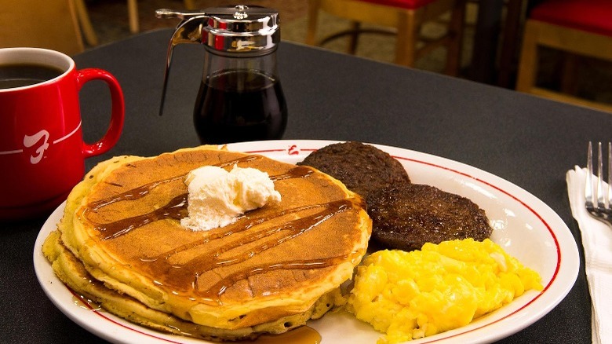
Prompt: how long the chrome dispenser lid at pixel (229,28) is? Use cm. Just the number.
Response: 9.1

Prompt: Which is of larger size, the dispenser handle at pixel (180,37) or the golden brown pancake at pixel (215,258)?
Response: golden brown pancake

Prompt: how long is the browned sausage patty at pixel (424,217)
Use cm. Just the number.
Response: 8.1

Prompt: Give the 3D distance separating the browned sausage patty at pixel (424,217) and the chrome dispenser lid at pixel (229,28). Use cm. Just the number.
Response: 19.7

